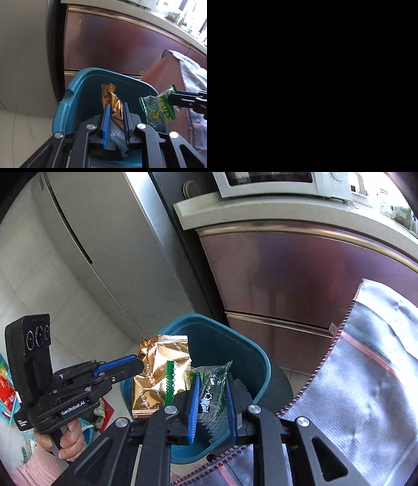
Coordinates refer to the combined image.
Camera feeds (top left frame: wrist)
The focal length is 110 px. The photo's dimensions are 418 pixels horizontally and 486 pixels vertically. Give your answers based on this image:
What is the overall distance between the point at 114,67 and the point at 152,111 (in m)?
0.42

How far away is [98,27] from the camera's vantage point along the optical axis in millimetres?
386

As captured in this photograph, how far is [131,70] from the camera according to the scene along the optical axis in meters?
0.60

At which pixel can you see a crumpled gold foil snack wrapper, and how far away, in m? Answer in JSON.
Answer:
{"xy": [112, 104], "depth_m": 0.133}

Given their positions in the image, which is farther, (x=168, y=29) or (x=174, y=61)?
(x=168, y=29)

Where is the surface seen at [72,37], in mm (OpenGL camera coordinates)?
(-137, 193, -407)

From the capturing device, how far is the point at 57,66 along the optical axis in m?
0.53

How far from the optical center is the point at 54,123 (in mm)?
144

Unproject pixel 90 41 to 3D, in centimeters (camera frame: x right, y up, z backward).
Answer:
(-6.0, 18.3, -43.4)

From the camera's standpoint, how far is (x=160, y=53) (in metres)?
0.52

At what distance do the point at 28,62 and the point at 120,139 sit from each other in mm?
433

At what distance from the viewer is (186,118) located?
0.471 feet

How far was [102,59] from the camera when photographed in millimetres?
520

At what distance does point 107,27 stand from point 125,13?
0.313 ft

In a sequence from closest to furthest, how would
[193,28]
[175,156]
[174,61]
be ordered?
[175,156], [174,61], [193,28]

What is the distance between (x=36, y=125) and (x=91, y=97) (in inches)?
26.61

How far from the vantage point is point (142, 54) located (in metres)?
0.51

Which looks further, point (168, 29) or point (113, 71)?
point (113, 71)

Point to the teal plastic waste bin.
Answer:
[73,105]
